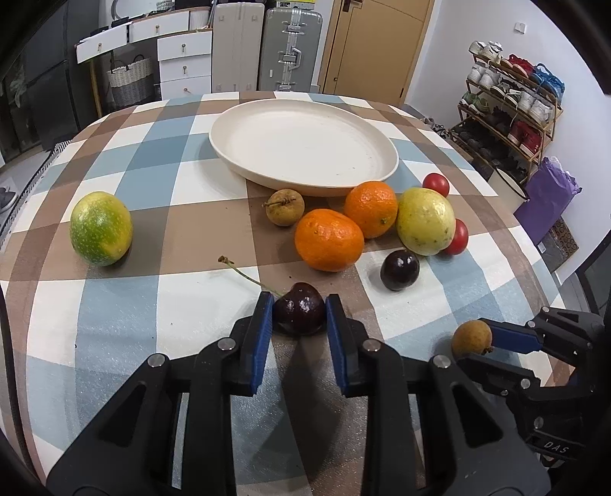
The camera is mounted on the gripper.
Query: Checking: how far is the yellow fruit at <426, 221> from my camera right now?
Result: approx. 17.5 centimeters
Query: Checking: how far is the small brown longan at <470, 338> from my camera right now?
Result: approx. 11.2 centimeters
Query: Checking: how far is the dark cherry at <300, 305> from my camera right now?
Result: approx. 13.3 centimeters
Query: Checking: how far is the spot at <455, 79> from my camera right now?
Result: approx. 149.9 centimeters
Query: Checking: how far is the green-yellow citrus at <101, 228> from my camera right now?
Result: approx. 12.2 centimeters
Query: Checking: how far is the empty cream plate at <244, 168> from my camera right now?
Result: approx. 19.9 centimeters
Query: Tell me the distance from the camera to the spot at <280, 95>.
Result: approx. 43.7 centimeters
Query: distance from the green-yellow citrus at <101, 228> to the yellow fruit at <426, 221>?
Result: approx. 25.0 centimeters
